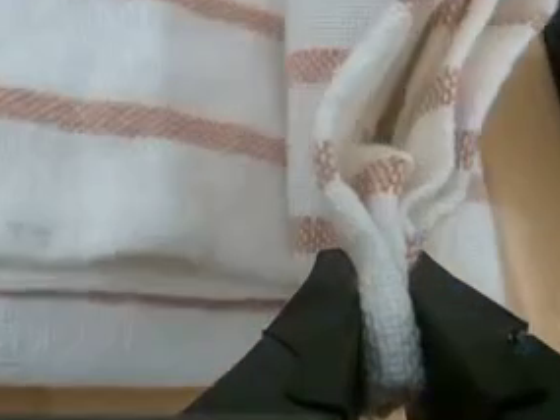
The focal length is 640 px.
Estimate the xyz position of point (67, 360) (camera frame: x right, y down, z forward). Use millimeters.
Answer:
(-35, 25, 108)

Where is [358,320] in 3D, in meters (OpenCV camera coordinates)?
(0.010, 0.014, 0.080)

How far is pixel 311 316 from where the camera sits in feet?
0.265

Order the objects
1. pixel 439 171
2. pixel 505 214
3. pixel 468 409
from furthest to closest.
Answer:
pixel 505 214
pixel 439 171
pixel 468 409

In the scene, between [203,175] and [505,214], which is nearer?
[203,175]

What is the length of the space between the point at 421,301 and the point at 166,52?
77 millimetres

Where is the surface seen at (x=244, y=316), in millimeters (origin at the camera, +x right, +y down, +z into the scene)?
(-7, 20, 124)

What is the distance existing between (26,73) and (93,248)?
0.114 feet

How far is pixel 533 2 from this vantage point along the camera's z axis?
0.109 meters

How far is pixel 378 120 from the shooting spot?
0.117 meters

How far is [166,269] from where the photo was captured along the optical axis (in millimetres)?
119

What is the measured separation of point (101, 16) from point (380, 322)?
0.275ft

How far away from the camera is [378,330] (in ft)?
0.282

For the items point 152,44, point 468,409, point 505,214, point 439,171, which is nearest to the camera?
point 468,409

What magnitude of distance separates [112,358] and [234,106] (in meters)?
0.055

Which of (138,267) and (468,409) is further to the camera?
(138,267)

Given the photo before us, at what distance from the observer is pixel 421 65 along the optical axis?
0.115m

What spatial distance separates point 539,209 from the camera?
18.2 centimetres

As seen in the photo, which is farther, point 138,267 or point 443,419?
point 138,267

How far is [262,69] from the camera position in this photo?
13.7cm

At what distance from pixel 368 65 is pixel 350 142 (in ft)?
0.047

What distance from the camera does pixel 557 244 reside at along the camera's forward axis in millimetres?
181

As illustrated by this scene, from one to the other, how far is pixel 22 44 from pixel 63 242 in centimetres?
3.9
